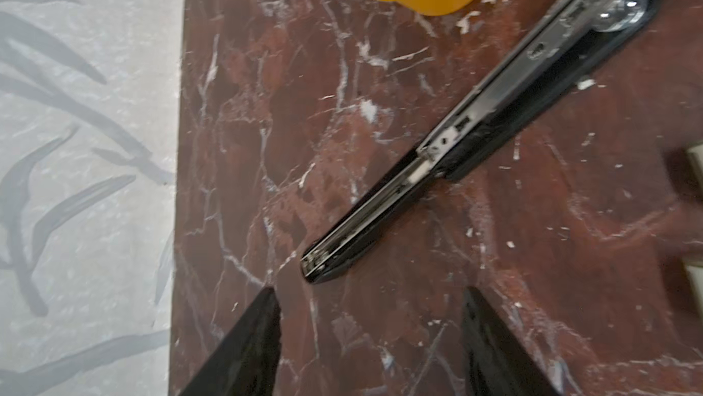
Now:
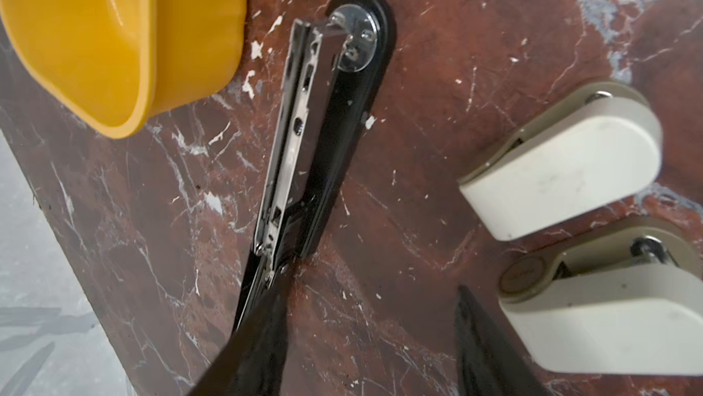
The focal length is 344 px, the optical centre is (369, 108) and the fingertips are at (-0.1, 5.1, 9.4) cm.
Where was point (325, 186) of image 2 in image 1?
[511, 123]
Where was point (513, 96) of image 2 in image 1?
out of view
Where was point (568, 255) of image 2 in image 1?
out of view
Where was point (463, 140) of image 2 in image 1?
[689, 125]
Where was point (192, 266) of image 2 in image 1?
[310, 159]
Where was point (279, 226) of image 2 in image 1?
[463, 133]
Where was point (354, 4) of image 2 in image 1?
out of view
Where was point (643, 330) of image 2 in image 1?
out of view
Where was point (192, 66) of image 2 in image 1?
out of view
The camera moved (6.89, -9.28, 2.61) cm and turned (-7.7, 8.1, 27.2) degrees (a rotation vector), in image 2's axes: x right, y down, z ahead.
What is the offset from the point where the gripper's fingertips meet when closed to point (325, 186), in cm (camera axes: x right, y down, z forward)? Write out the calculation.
Same point in image 1: (511, 123)
Lens distortion: small
Without the rotation = (511, 123) rotated by (7.7, -8.1, -27.2) degrees = (441, 25)
Disparity in y = 25 - 186 = -161 px
Pixels from centre = 25 - 108 = -83 px
Depth = (focal length * move down - pixels from centre * move ahead) / disparity = (344 * (-9.28) - (-83) * 2.61) / (-161) = (-3192.32 - (-216.63)) / (-161) = -2975.69 / (-161) = 18.5 cm
Right of the camera ≈ -2.4 cm
Down from the camera ≈ 3.9 cm
Offset = (right, down, depth) - fingertips = (-2.4, 3.9, 18.5) - (-0.1, 5.1, 9.4) = (-2.3, -1.2, 9.1) cm
Would the fingertips close on that exact spot? no
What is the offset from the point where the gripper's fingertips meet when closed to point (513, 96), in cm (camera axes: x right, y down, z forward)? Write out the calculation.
Same point in image 1: out of view, so can't triangulate
Depth ≈ 13.8 cm
Right of the camera = (x - centre x) * depth / focal length = (513 - 369) * 13.8 / 344 = 5.8 cm
Down from the camera = (y - centre y) * depth / focal length = (96 - 108) * 13.8 / 344 = -0.5 cm
Offset = (right, down, depth) - fingertips = (5.8, -0.5, 13.8) - (-0.1, 5.1, 9.4) = (5.9, -5.6, 4.4) cm
Would the fingertips close on that exact spot? no
